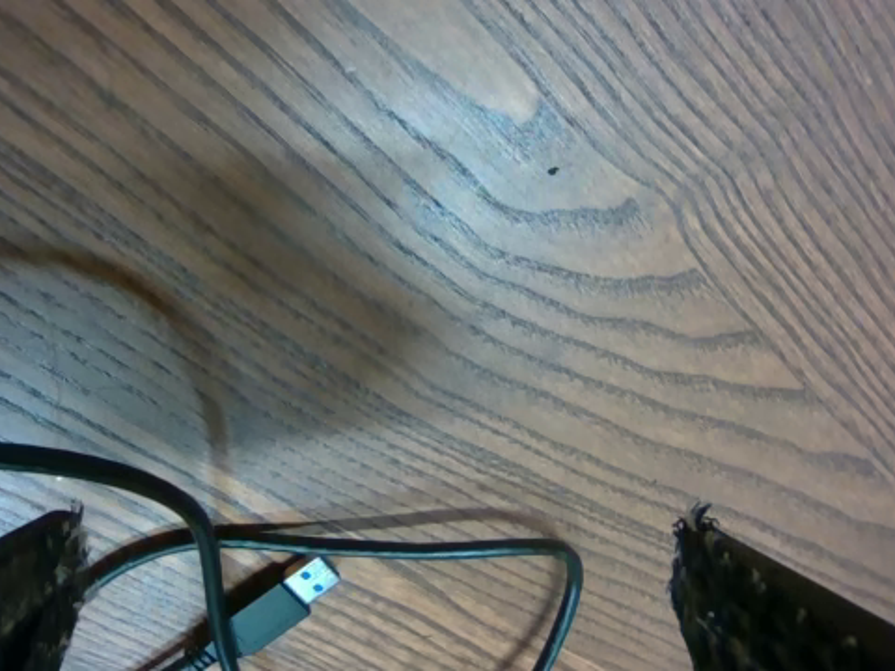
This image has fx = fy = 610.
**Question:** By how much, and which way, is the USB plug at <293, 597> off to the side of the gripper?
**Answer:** 2.6 cm left to line up with the USB plug at <293, 597>.

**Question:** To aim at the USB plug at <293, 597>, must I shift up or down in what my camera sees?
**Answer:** Down in the wrist-cam view.

